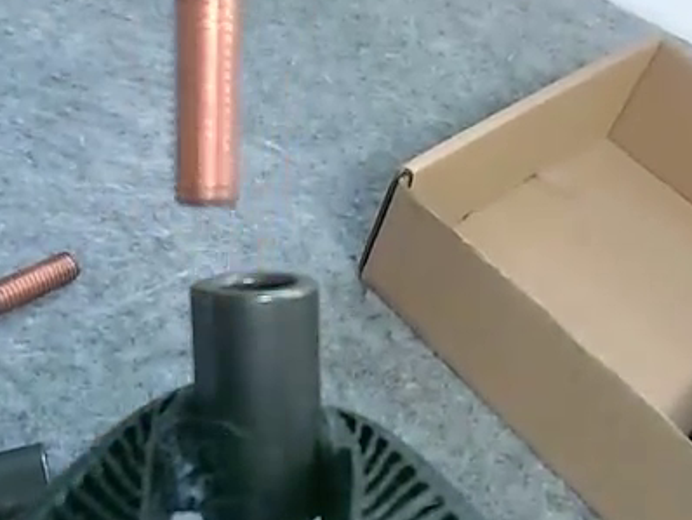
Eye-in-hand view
nearer of the cardboard box at <512, 301> and the spot at <286, 35> ... The cardboard box at <512, 301>.
camera range to the spot at <682, 460> ... 199 mm.
the spot at <108, 216> camera depth ... 259 mm.
distant one of the spot at <98, 7>, the spot at <319, 510> ... The spot at <98, 7>.
the spot at <691, 91> depth ... 314 mm.
